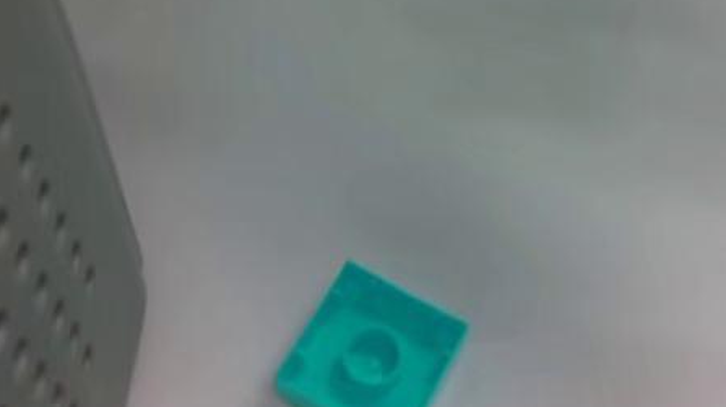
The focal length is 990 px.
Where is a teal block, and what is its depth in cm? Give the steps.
Pixel: (372, 357)
Endpoints: (307, 326), (434, 395)
Span in pixels = √((434 − 307)² + (395 − 326)²) = 145 px
Real span ≈ 3.1 cm
Distance from the camera = focal length × real span ÷ span in pixels = 990 × 3.1 ÷ 145 = 21.2 cm
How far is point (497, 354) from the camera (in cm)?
22.4
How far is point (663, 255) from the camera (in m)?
0.238
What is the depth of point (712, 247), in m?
0.240
